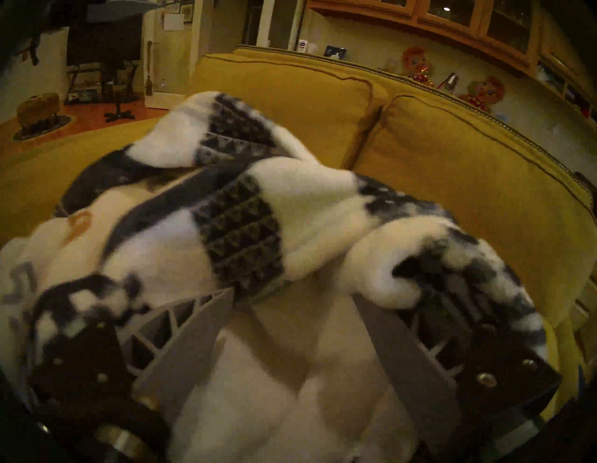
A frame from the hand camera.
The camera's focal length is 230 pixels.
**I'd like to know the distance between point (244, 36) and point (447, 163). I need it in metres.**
3.920 metres

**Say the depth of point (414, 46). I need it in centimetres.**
150.3 centimetres

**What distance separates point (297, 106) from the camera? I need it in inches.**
20.7 inches

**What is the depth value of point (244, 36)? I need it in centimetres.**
300.0 centimetres

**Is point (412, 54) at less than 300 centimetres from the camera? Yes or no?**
Yes

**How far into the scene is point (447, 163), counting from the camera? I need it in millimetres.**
415 millimetres

